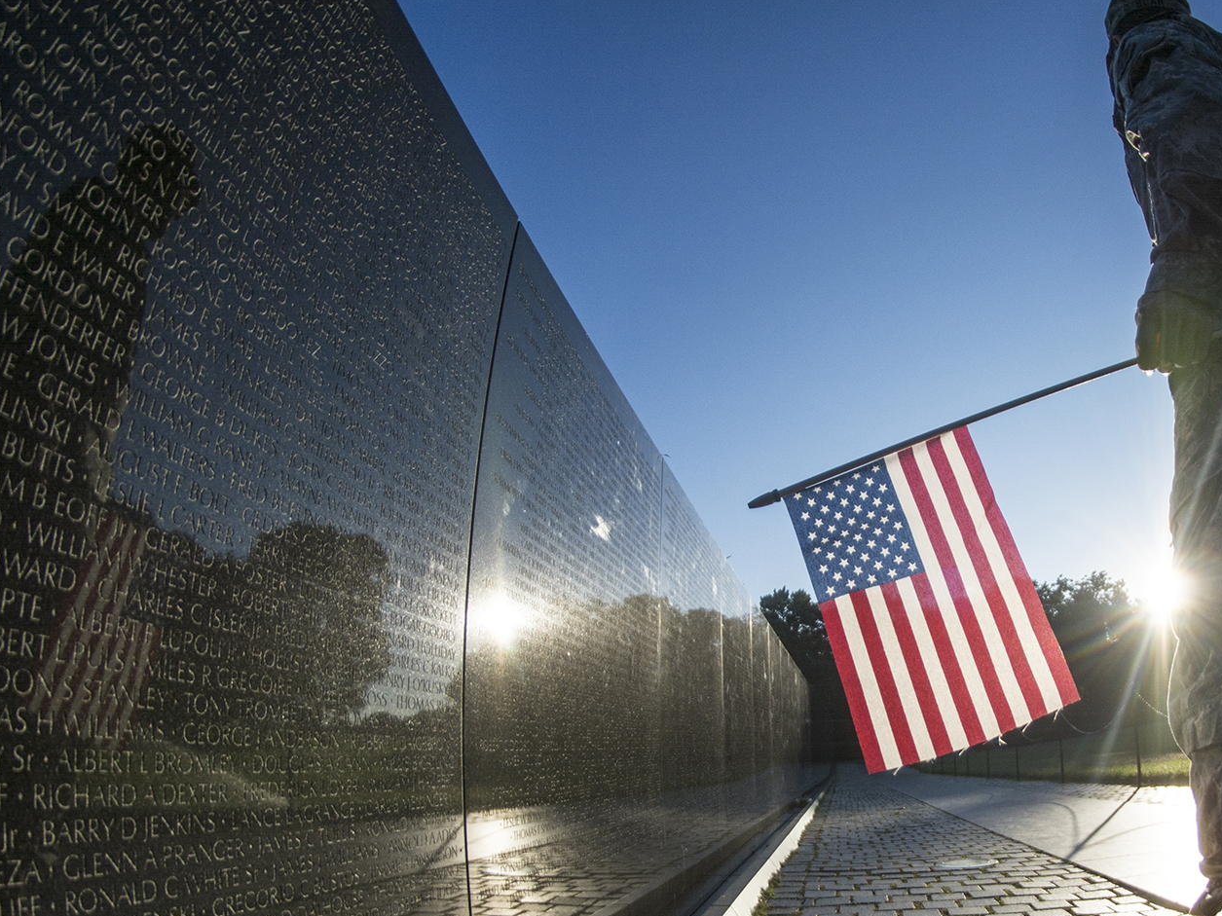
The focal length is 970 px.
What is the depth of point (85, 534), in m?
0.87
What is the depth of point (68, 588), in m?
0.85
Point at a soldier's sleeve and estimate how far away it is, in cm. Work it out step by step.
Position in the image: (1182, 153)
Edge pixels: (1161, 23), (1203, 300)
Span in pixels = sqrt((1203 - 1161)^2 + (300 - 23)^2) = 280 px
Real span: about 44.0 cm
Depth = focal length * real span / span in pixels = 970 * 44.0 / 280 = 152.4 cm
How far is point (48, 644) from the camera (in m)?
0.84
